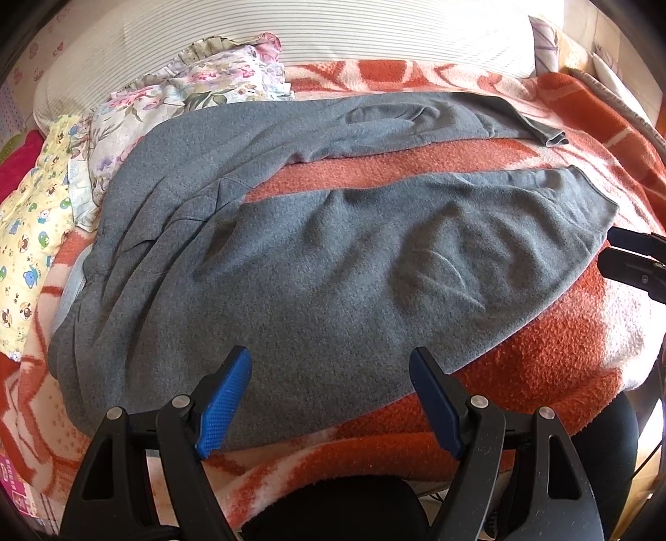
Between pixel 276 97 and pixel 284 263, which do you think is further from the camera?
pixel 276 97

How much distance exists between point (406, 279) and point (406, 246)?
3.3 centimetres

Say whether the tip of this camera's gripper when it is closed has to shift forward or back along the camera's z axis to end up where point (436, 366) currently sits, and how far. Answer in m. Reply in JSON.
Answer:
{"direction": "back", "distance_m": 0.040}

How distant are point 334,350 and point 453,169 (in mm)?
247

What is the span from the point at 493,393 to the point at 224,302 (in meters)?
0.228

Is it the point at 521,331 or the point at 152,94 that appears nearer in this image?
the point at 521,331

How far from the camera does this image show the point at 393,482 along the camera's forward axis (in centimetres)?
12.9

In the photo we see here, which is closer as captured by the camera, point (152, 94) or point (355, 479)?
point (355, 479)

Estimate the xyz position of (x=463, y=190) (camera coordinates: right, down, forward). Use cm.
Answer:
(13.8, -9.4, 23.1)

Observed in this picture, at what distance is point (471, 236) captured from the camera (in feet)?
0.686

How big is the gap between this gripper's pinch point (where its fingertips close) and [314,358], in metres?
0.055

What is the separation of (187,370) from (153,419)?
0.127m

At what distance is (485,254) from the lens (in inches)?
7.81

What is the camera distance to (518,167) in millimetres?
257

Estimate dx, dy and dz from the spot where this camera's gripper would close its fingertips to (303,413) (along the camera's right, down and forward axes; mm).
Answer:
(-19, 59, 32)

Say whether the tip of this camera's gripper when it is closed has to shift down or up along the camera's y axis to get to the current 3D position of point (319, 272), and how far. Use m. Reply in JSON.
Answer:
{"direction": "up", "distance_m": 0.042}

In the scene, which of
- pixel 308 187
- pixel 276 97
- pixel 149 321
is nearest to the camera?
pixel 149 321

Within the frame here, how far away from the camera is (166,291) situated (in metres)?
0.192

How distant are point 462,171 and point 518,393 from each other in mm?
247

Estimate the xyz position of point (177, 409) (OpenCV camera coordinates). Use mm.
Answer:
(-49, 41, 64)

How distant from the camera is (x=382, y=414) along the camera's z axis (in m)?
0.160

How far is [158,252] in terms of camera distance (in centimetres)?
20.1

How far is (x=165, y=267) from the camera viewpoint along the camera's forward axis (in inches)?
8.08

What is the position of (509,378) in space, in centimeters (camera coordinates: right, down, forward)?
(13.9, 7.6, 15.3)

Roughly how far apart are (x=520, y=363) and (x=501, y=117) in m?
0.416

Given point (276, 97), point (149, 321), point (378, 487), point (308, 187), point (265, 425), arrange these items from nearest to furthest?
point (378, 487) < point (265, 425) < point (149, 321) < point (308, 187) < point (276, 97)

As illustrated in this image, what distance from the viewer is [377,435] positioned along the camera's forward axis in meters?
0.144
